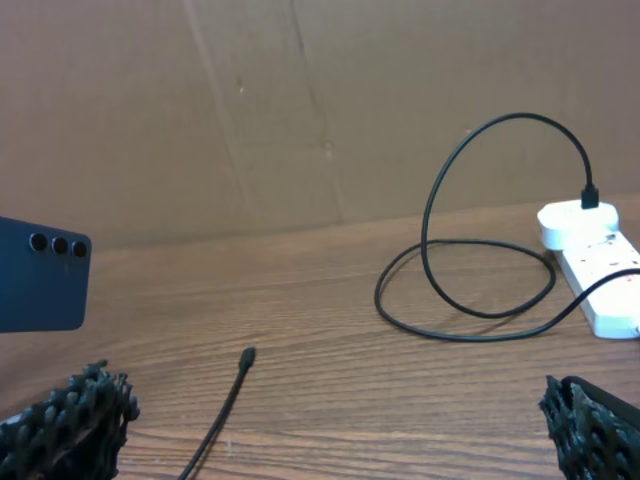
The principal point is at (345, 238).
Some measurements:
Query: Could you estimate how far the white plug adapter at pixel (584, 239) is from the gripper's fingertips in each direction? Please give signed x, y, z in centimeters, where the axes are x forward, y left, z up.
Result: (31.4, -22.7, 3.4)
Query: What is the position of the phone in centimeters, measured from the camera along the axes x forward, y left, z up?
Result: (28.1, 22.3, -1.7)
